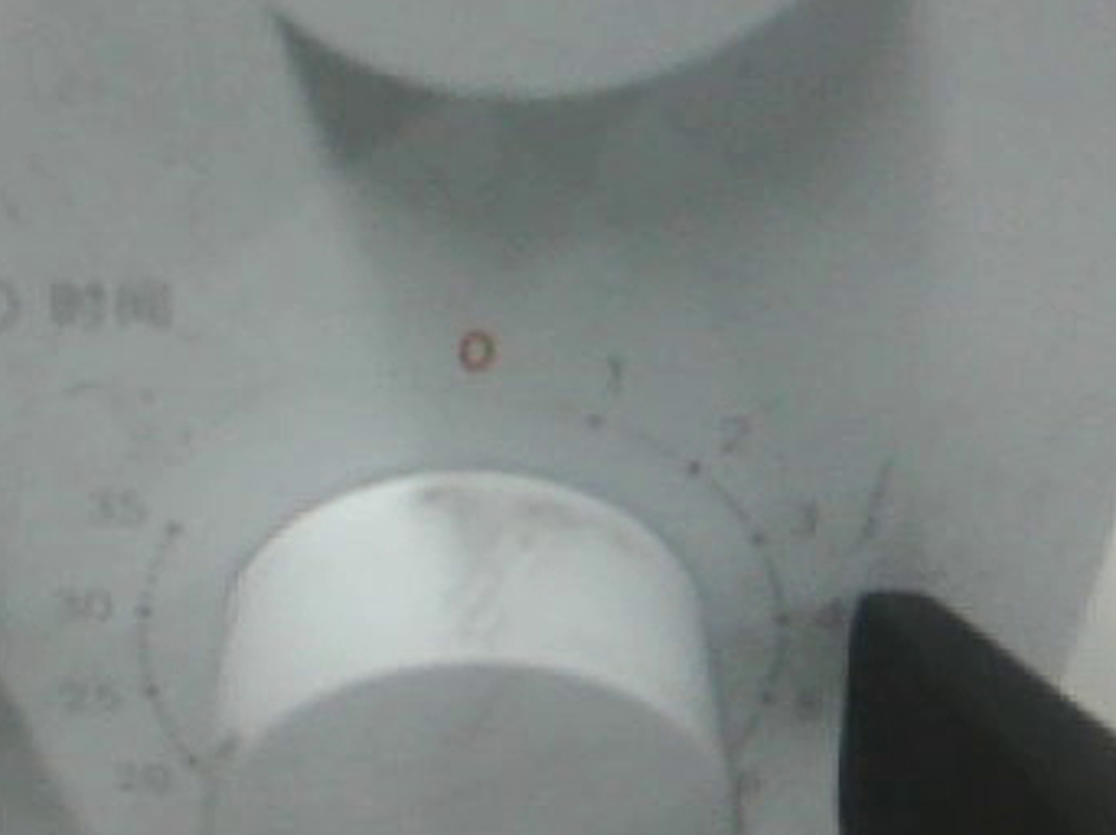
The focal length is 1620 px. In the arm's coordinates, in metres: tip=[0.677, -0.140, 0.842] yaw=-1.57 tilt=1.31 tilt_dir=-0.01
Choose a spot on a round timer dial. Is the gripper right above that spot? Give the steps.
Round timer dial: at (465, 680)
Spot straight below the gripper: (402, 694)
Error right in the image ≈ 0.003 m
Error up in the image ≈ -0.010 m
Image right, in the arm's axes = (cos(yaw), sin(yaw)) = (cos(-1.57), sin(-1.57)) = (0.001, -1.000)
Image up, in the arm's axes = (-sin(yaw), cos(yaw)) = (1.000, 0.001)
Move = error right × image right + error up × image up = 0.003 × (0.001, -1.000) + (-0.010) × (1.000, 0.001) = (-0.010, -0.003) m
Target = tip + move = (0.677, -0.140) + (-0.010, -0.003) = (0.667, -0.143) m
Distance to move = √((-0.010)² + (-0.003)²) = 0.010 m
Lined up (within 0.02 m)? 0.010 < 0.02, so yes
